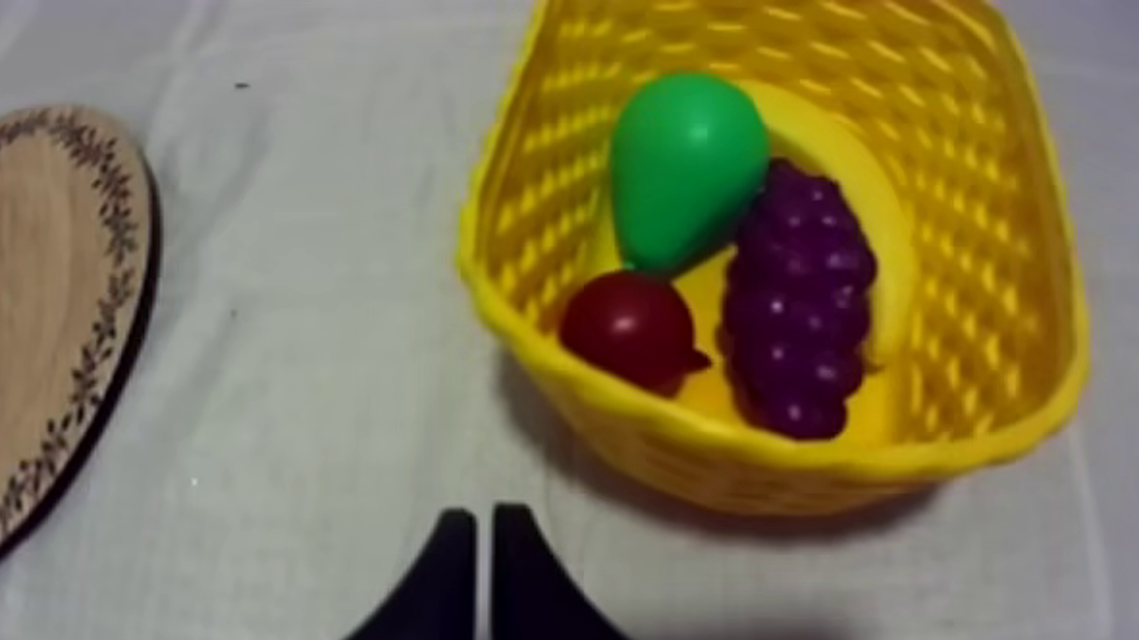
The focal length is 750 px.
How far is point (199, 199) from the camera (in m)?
0.34
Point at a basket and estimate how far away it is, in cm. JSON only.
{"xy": [750, 463], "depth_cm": 16.1}
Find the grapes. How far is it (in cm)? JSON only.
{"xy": [798, 299], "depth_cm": 23.3}
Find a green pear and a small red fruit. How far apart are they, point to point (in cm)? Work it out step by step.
Green pear: pixel (683, 164), depth ~ 26.2 cm
Small red fruit: pixel (629, 324), depth ~ 24.6 cm
Offset in the image plane ~ 6.4 cm
Depth offset = 26.2 - 24.6 = 1.6 cm
Distance = sqrt(offset in the image plane**2 + depth offset**2) = sqrt(6.4**2 + 1.6**2) = 6.6 cm
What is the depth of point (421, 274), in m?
0.31
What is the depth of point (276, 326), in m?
0.30
